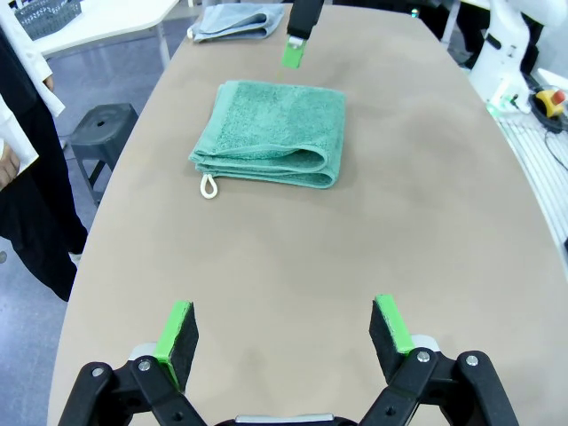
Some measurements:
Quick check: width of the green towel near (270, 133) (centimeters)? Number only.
17.4
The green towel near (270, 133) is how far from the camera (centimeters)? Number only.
38.6
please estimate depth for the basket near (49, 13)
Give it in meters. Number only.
0.742
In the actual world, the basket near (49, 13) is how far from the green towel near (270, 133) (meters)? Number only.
1.081
